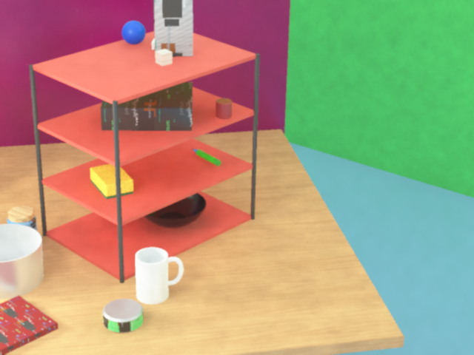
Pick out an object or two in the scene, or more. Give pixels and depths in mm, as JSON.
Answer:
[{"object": "sponge", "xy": [107, 181], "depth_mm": 2254}, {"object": "can", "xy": [123, 316], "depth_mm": 2040}]

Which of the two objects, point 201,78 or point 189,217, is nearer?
point 189,217

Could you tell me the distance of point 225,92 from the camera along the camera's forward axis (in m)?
2.925

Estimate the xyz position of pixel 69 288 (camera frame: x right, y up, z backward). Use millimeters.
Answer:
(-375, -249, -2193)

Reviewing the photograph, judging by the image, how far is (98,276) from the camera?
2.242m

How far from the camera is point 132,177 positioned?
7.736 feet

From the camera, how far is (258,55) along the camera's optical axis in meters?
2.300

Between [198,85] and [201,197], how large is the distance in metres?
0.527

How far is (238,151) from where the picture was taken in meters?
2.866

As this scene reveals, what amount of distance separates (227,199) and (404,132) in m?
1.821

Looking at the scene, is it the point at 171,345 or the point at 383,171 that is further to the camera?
the point at 383,171

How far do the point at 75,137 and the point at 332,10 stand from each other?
2251 millimetres

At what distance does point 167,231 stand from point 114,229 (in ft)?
0.426

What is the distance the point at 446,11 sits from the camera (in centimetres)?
391.7

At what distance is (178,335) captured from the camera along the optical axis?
6.699 feet

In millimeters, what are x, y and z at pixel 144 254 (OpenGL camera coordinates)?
(-203, -171, -2160)

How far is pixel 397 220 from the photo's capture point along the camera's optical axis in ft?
12.990
